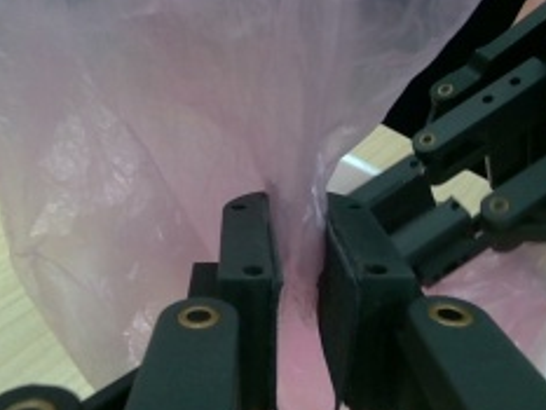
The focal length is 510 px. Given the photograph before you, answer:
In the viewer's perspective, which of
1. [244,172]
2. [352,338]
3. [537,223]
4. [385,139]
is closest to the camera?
[352,338]

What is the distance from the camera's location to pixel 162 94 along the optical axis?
0.12m

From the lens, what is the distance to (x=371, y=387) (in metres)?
0.08

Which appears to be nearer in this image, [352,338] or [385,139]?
[352,338]

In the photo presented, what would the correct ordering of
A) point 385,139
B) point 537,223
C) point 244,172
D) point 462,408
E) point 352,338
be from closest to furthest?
point 462,408 < point 352,338 < point 244,172 < point 537,223 < point 385,139

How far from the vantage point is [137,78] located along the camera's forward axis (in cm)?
11.8

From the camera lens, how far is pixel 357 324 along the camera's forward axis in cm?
7.7

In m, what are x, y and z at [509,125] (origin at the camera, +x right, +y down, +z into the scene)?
(0.079, -0.027, 0.173)

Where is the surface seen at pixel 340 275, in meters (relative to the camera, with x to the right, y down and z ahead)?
(0.011, 0.011, 0.084)

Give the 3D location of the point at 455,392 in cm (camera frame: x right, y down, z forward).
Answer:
(2.0, 2.0, 5.6)

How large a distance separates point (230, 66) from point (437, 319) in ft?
0.23

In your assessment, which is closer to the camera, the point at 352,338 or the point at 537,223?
the point at 352,338

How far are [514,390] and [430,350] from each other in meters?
0.01

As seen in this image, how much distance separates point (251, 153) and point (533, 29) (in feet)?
0.40

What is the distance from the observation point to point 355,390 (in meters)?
0.08

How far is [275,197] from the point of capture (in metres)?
0.10

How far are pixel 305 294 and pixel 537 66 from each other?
123 mm

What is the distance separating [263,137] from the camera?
0.357 ft

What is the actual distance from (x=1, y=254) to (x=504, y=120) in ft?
0.97

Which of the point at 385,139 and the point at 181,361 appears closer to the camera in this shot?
the point at 181,361

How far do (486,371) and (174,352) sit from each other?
0.04 metres

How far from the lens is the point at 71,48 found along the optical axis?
4.72 inches

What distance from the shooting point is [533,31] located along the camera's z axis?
174 mm
